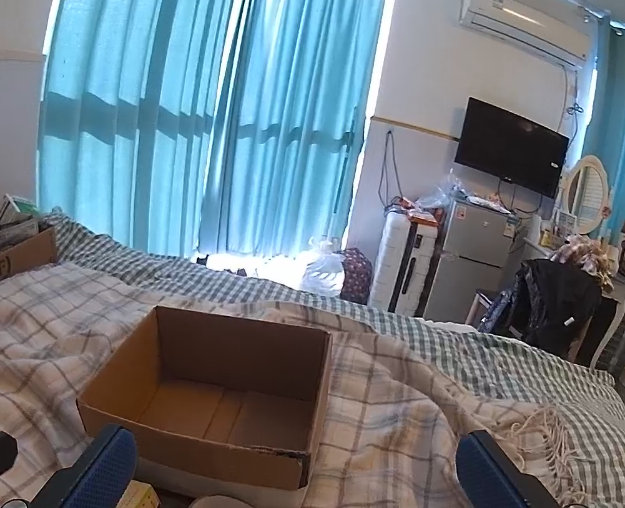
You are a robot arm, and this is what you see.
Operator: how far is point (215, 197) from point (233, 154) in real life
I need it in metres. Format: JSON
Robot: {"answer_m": 0.32}
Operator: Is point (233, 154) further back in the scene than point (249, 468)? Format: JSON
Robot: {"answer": true}
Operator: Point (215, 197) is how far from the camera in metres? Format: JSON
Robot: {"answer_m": 2.54}
